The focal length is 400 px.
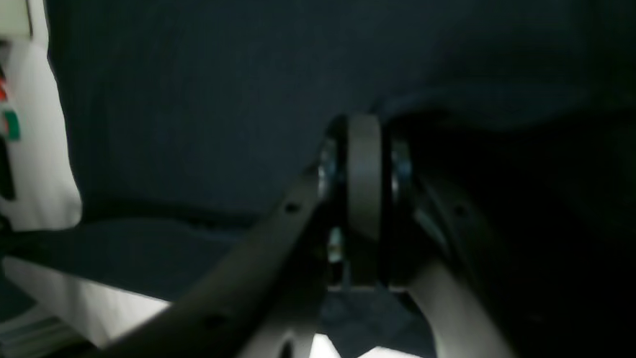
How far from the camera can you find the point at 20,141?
2.548ft

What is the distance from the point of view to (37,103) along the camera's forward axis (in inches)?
26.16

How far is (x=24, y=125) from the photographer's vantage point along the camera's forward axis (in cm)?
74.0

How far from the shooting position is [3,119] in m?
0.806

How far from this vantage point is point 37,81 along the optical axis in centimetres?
64.6
